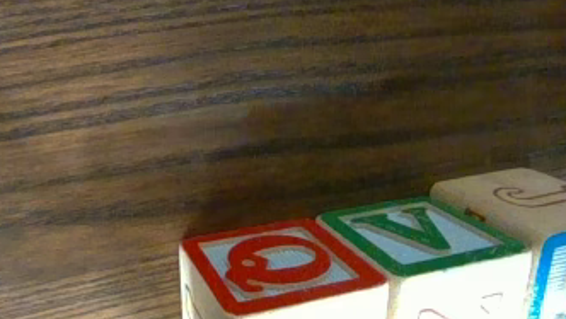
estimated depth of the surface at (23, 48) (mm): 88
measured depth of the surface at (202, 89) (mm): 104
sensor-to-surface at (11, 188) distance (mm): 93
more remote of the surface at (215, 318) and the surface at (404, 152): surface at (404, 152)
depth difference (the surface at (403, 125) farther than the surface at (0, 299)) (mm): 29
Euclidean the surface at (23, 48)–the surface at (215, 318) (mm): 56
